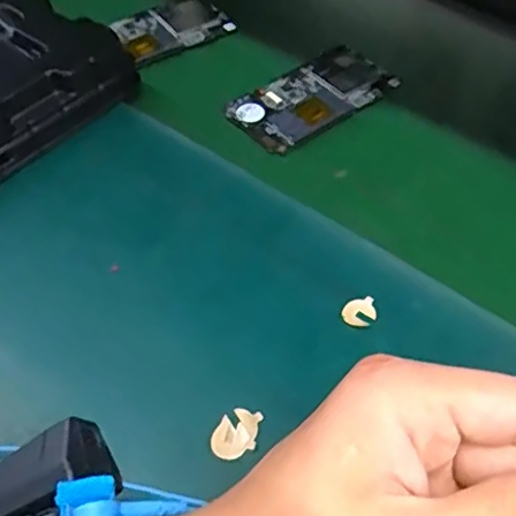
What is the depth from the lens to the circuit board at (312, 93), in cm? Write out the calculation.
Opposite edges: (246, 134), (377, 64)
True size across the view ≈ 11.0 cm
Size in pixels = √((377 − 246)² + (134 − 64)²) = 149 px
Focal length ≈ 650 px
Depth = focal length × true size / size in pixels = 650 × 11.0 / 149 = 48.0 cm
